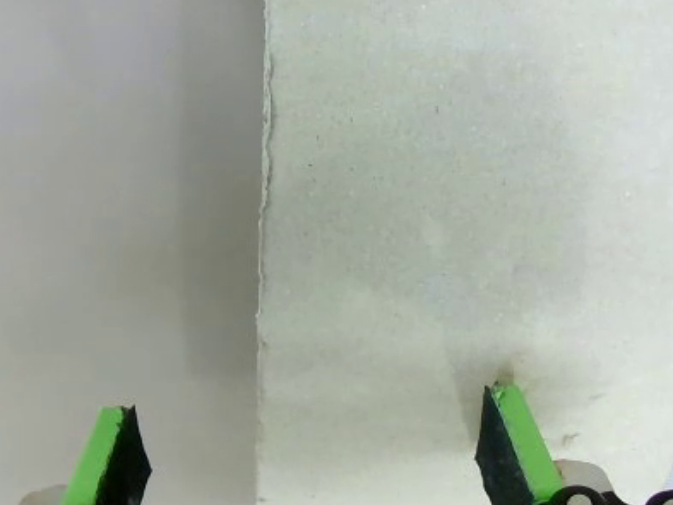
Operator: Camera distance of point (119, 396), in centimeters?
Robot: 26
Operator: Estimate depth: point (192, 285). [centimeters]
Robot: 25
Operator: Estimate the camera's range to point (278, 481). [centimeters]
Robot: 15
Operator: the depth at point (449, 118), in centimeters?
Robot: 12
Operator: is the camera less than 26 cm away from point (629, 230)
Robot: Yes.
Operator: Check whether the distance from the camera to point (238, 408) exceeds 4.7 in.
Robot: Yes.
